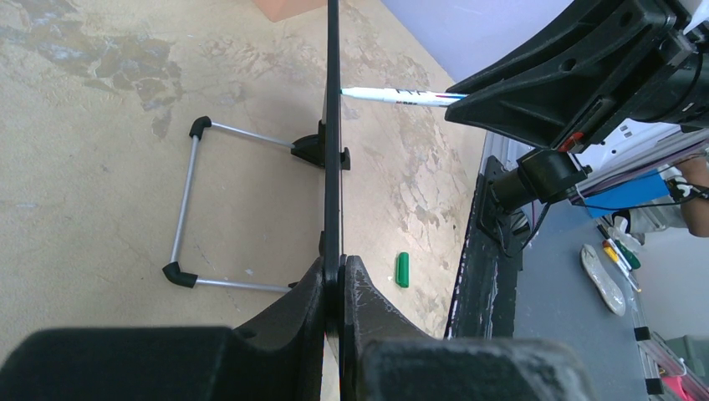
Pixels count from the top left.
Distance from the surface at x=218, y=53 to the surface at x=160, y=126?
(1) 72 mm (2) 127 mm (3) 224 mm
(2)
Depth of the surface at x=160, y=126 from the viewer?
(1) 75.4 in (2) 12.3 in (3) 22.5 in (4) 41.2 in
(2)
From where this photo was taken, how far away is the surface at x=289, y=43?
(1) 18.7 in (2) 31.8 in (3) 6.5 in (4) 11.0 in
(1)
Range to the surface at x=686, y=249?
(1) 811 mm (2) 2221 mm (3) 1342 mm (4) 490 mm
(3)
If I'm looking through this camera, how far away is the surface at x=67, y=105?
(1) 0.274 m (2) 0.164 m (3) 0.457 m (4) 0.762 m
(1)
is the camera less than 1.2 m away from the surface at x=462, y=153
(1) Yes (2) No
(1)
